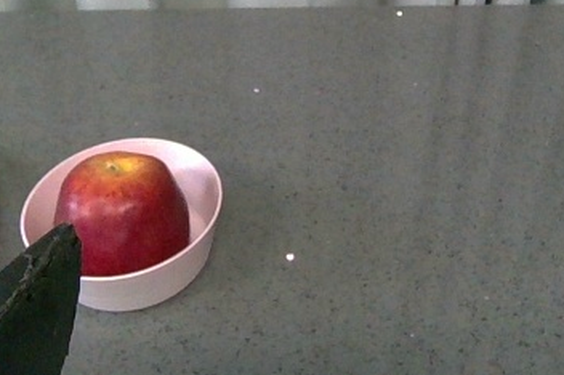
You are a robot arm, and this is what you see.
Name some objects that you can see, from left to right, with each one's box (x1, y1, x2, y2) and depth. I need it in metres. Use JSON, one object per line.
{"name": "pink bowl", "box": [19, 138, 223, 312], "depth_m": 0.419}
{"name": "red apple", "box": [54, 151, 191, 276], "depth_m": 0.349}

